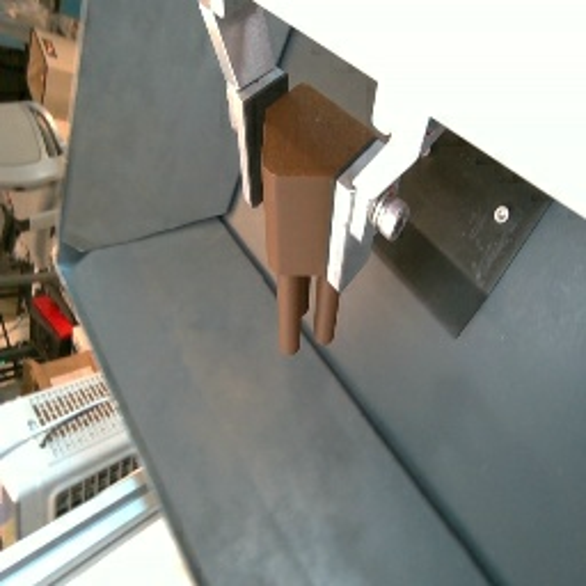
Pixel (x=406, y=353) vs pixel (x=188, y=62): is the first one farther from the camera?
no
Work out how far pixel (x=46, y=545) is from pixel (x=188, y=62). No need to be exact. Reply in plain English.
I get 411 millimetres.
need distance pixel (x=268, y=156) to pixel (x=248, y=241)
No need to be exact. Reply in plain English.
354 millimetres or so.
